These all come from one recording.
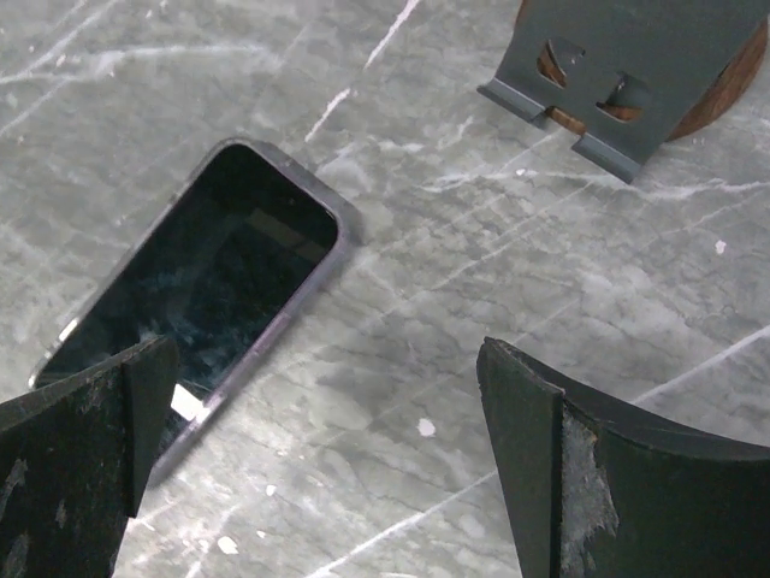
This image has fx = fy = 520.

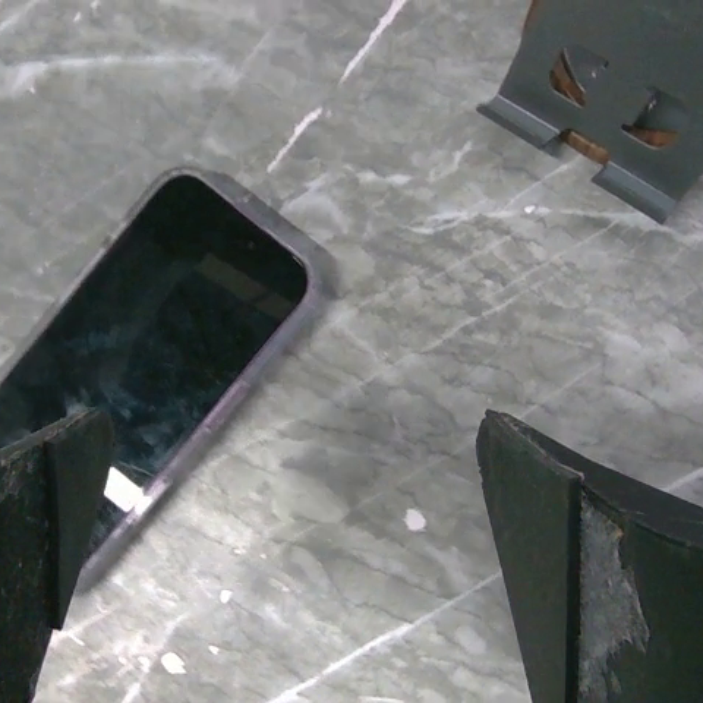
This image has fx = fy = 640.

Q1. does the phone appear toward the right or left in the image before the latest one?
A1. left

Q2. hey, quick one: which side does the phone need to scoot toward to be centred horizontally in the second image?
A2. right

